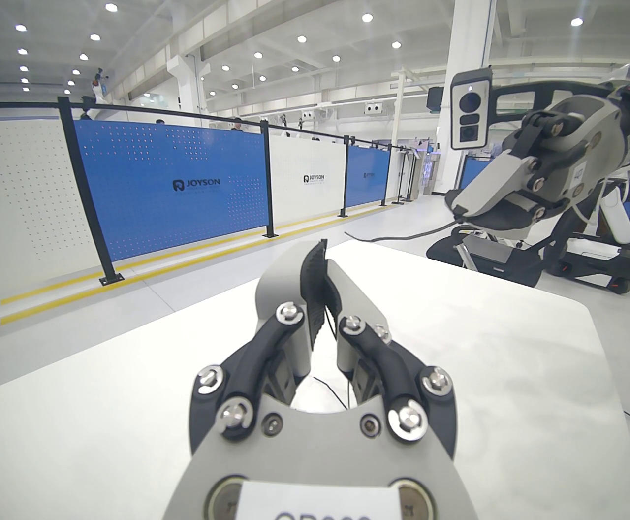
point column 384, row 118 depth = 5.09 m.
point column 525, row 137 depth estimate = 0.15 m.
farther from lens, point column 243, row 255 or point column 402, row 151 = Point column 402, row 151.
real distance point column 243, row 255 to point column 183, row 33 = 4.73 m.
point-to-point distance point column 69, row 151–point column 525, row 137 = 1.95 m.
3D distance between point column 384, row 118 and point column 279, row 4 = 2.83 m.
